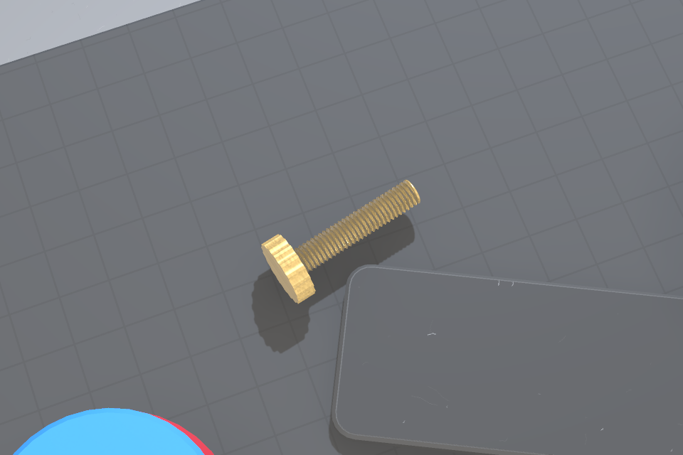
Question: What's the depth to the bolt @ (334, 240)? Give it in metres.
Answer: 0.595 m

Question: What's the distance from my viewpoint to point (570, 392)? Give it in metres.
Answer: 0.584 m

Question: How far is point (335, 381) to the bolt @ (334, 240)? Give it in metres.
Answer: 0.058 m

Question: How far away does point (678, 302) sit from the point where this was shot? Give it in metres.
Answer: 0.598 m

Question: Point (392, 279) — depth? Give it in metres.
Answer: 0.601 m

